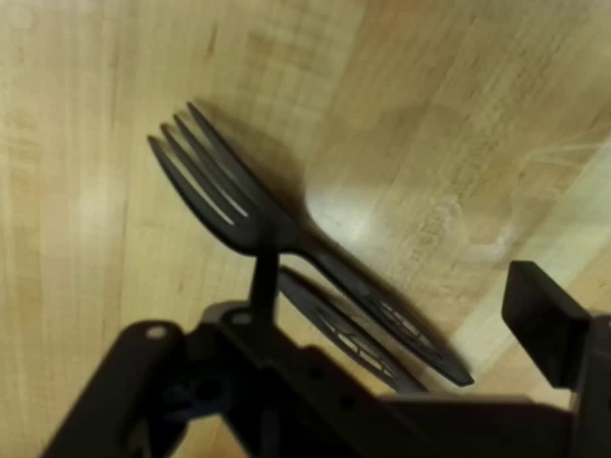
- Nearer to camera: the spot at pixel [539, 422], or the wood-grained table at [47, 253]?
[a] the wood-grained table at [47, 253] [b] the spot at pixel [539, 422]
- b
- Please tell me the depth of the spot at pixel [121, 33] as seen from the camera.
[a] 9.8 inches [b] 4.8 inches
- b
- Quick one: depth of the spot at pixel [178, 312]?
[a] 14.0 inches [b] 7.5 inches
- b
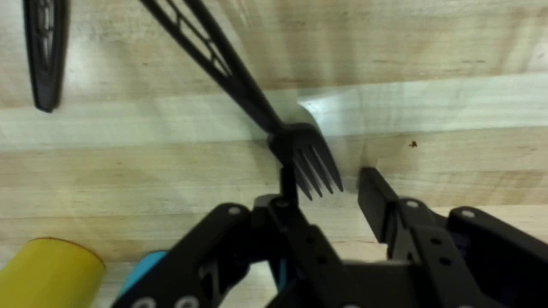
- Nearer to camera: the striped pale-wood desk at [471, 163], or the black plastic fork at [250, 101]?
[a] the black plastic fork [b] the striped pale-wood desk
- a
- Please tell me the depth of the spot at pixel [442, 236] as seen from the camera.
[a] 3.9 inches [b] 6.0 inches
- a
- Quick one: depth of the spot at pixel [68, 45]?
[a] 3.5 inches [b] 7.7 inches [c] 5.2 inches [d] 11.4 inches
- c
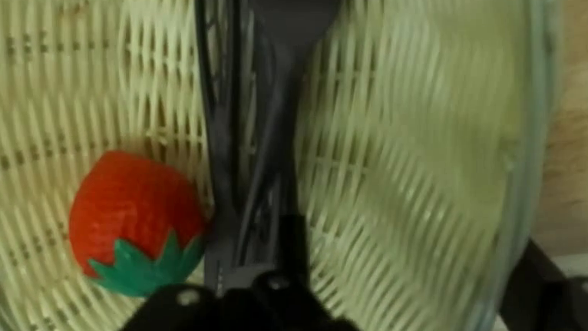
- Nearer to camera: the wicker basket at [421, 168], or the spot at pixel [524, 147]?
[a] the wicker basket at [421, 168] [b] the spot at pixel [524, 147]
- b
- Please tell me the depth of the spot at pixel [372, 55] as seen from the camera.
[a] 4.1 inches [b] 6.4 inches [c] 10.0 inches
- b
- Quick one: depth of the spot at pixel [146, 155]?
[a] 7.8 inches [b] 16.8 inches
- a
